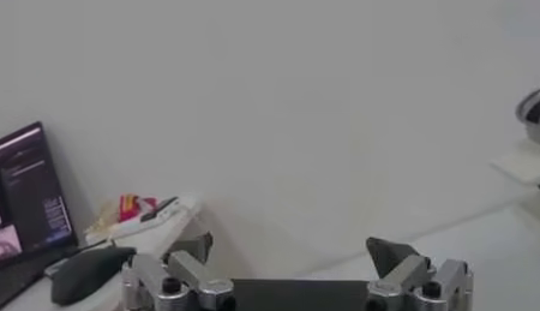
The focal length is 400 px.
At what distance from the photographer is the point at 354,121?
2.203 ft

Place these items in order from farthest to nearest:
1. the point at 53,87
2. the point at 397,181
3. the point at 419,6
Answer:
the point at 53,87 → the point at 397,181 → the point at 419,6

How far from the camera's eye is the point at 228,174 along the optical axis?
2.367 feet

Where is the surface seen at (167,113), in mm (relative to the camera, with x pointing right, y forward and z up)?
(-186, 715, 76)

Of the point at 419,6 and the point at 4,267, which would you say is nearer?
the point at 419,6

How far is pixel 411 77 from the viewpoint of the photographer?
2.114 ft

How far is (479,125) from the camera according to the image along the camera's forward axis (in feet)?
2.115

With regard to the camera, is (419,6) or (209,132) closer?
(419,6)

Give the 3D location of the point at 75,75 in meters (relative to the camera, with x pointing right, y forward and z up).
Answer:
(-0.360, 0.727, 0.148)

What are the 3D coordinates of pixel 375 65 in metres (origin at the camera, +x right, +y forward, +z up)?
(0.174, 0.649, 0.149)

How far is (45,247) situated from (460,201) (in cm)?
76.3

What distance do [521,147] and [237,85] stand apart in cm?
44.9

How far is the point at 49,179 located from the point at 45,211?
0.205 feet

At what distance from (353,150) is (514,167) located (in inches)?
13.49

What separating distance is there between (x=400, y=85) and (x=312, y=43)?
162mm

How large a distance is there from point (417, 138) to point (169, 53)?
0.452 m

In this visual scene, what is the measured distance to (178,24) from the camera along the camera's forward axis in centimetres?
68.1

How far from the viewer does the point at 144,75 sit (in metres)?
0.708

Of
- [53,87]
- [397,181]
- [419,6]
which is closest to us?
[419,6]

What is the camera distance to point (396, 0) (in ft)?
2.045

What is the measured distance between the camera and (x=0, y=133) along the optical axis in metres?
0.772

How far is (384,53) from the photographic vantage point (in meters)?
0.643

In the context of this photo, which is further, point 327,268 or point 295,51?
point 327,268
